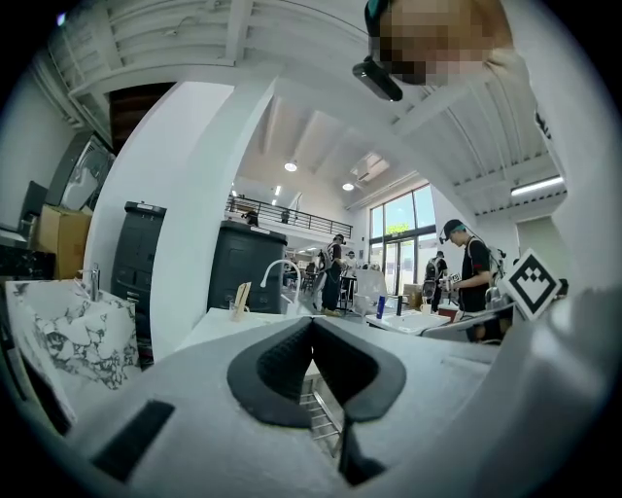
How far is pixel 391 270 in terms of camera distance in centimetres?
542.3

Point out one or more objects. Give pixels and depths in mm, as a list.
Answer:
- cup [236, 311]: 651 mm

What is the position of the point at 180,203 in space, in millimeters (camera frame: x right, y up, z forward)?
(-577, 187, 509)

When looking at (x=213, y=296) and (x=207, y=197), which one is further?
(x=213, y=296)

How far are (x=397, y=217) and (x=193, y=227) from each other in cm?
651.4

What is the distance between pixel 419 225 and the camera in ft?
14.865

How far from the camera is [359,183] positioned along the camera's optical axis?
246.51 inches

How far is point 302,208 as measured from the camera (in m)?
6.359

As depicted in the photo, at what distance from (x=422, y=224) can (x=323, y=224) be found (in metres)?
4.063

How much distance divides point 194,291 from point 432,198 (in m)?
5.922

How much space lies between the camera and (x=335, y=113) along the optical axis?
3.858 feet

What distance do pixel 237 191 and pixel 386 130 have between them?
18.870 feet

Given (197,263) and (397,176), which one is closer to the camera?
(197,263)

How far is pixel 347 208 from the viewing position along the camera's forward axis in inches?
279.38

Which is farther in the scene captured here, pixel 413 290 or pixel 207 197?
pixel 413 290

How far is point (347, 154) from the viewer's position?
5.012 metres

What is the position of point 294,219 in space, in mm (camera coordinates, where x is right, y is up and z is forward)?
(-681, 1151, 6204)

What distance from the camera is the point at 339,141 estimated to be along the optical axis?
175.53 inches
